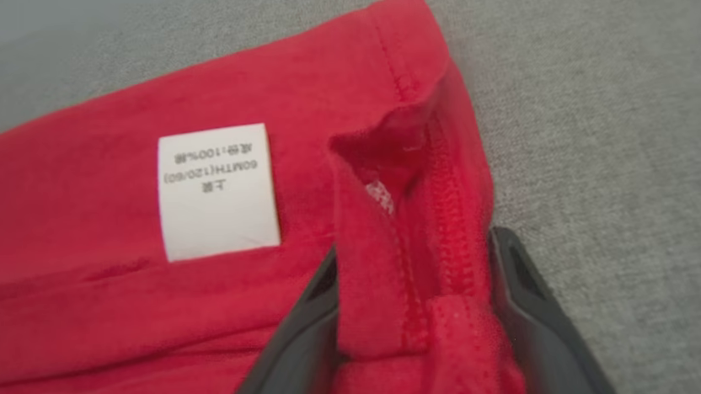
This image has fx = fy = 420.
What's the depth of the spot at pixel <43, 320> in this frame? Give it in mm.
Roughly 117 mm.
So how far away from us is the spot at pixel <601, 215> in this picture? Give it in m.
Roughly 0.086 m.
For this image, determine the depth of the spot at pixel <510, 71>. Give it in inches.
Roughly 4.8 in.
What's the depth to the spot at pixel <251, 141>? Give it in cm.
Roughly 11.5 cm.
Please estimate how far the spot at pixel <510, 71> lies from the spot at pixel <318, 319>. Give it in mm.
Roughly 91 mm.
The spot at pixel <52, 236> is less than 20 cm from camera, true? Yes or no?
Yes.
